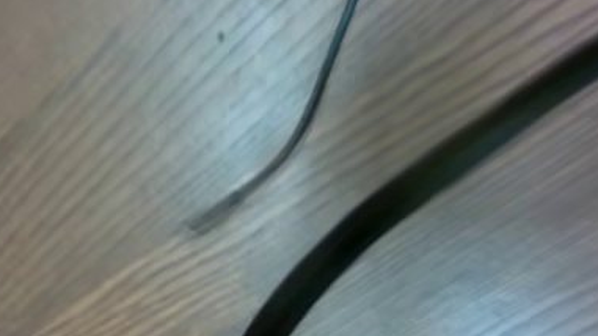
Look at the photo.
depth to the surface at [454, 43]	0.30 meters
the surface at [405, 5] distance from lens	0.29 meters
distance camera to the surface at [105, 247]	0.33 meters
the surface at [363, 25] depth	0.30 meters
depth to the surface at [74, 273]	0.34 meters
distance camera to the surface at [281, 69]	0.30 meters
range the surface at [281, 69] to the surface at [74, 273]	0.20 meters
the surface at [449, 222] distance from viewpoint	0.32 meters
